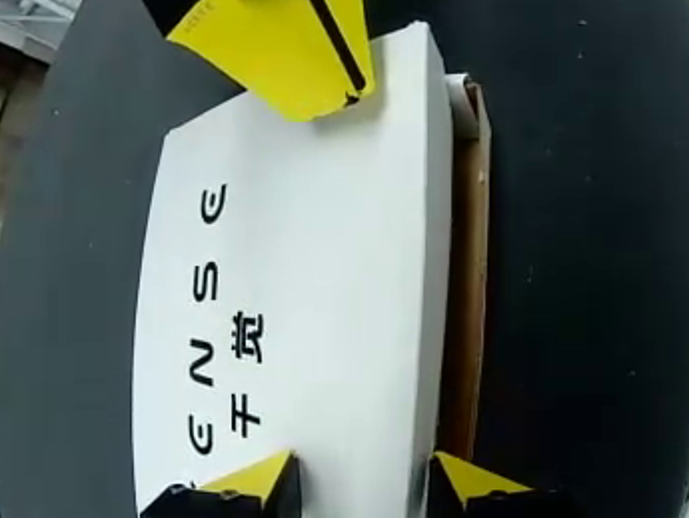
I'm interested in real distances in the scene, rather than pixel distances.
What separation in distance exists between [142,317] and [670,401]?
0.670 feet

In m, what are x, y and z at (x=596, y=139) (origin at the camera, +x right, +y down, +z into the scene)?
(0.093, -0.048, 0.134)

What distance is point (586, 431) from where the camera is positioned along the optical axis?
0.12 metres

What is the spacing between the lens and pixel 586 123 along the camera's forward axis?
137 millimetres

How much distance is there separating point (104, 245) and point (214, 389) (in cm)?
19.6

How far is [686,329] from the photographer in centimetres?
10.8

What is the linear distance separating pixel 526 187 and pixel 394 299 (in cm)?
8.2

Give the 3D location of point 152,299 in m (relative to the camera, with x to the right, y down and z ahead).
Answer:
(-0.077, 0.015, 0.157)

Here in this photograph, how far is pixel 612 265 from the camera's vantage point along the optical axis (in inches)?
4.92

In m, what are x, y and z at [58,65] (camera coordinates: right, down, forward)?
(-0.389, -0.275, 0.436)

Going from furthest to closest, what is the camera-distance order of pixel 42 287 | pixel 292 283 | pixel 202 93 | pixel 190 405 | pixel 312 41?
pixel 42 287 → pixel 202 93 → pixel 190 405 → pixel 292 283 → pixel 312 41

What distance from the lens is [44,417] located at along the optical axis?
0.29m

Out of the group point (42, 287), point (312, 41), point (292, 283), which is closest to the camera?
point (312, 41)

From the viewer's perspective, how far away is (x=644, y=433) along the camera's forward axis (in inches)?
4.27

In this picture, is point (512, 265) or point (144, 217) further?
point (144, 217)

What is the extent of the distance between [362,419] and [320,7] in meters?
0.09

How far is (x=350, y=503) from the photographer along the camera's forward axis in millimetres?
92

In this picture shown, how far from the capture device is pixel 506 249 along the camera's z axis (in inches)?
5.66

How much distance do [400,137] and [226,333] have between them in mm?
77

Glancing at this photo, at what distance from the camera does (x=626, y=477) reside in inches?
4.24

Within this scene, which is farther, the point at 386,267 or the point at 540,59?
the point at 540,59

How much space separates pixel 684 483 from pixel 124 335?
0.971ft

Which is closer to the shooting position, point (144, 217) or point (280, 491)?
point (280, 491)
